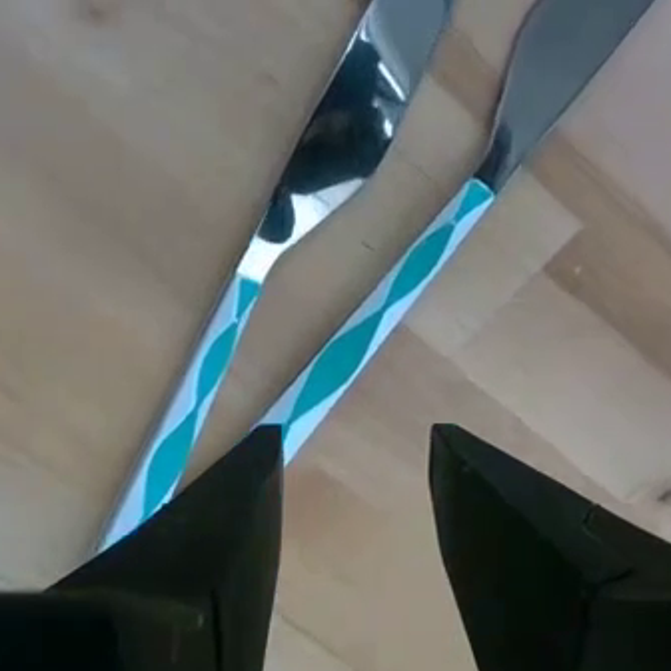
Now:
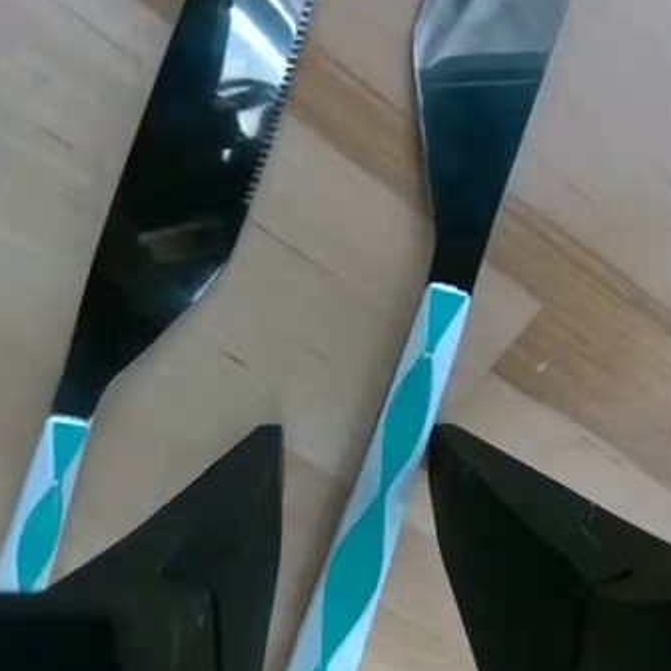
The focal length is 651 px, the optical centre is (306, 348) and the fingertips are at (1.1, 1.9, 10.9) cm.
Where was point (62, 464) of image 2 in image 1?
[242, 307]
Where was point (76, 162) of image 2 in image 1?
[279, 96]
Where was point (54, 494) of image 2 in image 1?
[233, 329]
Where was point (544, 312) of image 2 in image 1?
[584, 231]
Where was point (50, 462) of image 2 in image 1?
[235, 303]
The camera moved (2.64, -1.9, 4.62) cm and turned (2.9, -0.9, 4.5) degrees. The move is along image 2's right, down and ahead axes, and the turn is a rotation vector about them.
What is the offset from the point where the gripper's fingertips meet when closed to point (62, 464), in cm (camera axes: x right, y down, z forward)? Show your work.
Match in image 1: (242, 307)
Lens distortion: small
Corrected for the turn = (242, 307) rotated by (-2.9, 0.9, -4.5) degrees = (251, 345)
Disparity in x = 251 - 62 = 189 px
Pixels from centre = 251 - 306 = -55 px
Depth = (focal length * move right - pixels from centre * move ahead) / disparity = (651 * 2.64 - (-55) * 4.62) / 189 = (1718.64 - (-254.1)) / 189 = 1972.74 / 189 = 10.4 cm
Right of the camera = (x - centre x) * depth / focal length = (62 - 306) * 10.4 / 651 = -3.9 cm
Down from the camera = (y - centre y) * depth / focal length = (464 - 348) * 10.4 / 651 = 1.9 cm
From the fingertips = (right, down, depth) - fingertips = (-3.9, 1.9, 10.4) - (1.1, 1.9, 10.9) = (-5.0, 0.0, -0.5) cm
Between the fingers? maybe
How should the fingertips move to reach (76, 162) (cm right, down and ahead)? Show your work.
Match in image 1: (279, 96)
Lens distortion: small
Corrected for the turn = (279, 96) rotated by (-2.9, 0.9, -4.5) degrees = (272, 136)
Disparity in x = 272 - 76 = 196 px
Pixels from centre = 272 - 306 = -34 px
Depth = (focal length * move right - pixels from centre * move ahead) / disparity = (651 * 2.64 - (-34) * 4.62) / 196 = (1718.64 - (-157.08)) / 196 = 1875.72 / 196 = 9.6 cm
Right of the camera = (x - centre x) * depth / focal length = (76 - 306) * 9.6 / 651 = -3.4 cm
Down from the camera = (y - centre y) * depth / focal length = (162 - 348) * 9.6 / 651 = -2.7 cm
From the fingertips = (right, down, depth) - fingertips = (-3.4, -2.7, 9.6) - (1.1, 1.9, 10.9) = (-4.5, -4.6, -1.3) cm
Between the fingers? no
